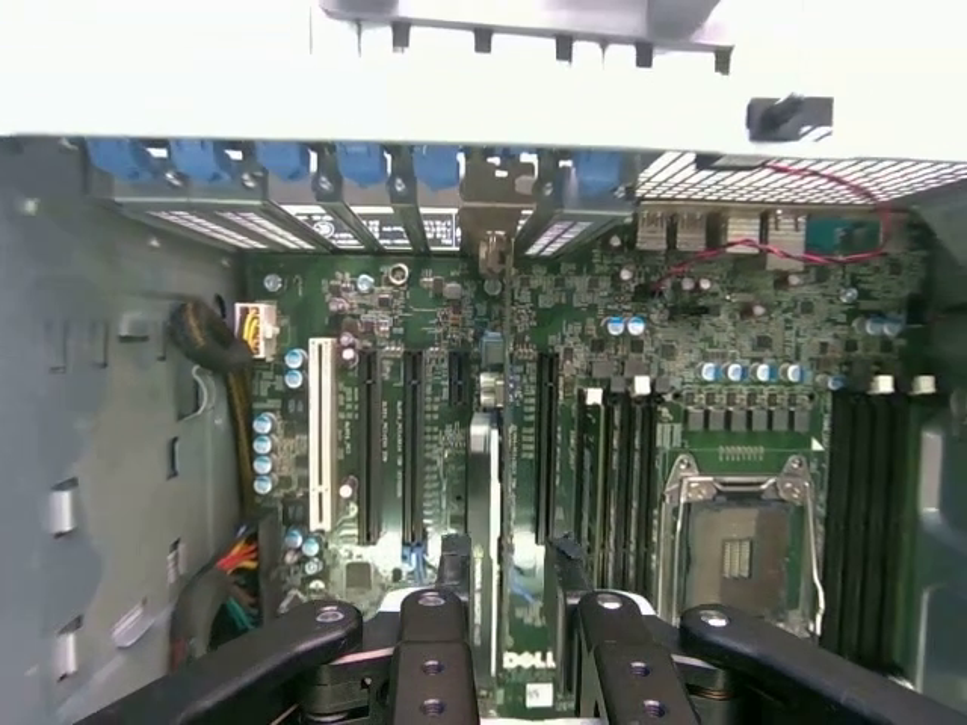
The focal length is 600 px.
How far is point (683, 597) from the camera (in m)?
0.281
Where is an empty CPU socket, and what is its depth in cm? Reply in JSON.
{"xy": [736, 553], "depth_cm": 28.1}
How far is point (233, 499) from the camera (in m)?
0.264
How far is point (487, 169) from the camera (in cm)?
15.8
